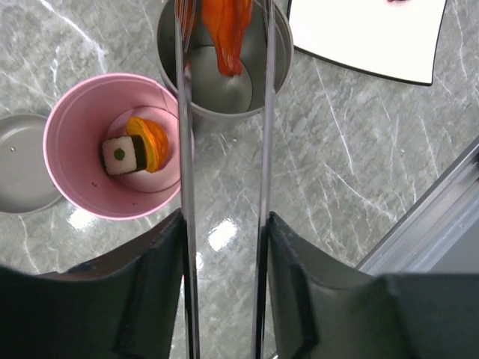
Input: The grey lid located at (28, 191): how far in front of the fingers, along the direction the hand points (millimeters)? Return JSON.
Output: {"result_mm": 117}
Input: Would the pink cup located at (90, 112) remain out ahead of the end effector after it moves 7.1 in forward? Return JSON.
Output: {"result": false}
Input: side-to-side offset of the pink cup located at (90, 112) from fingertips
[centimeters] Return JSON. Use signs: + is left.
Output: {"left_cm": 12.7}
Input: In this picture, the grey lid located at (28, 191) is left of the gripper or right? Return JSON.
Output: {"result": "left"}
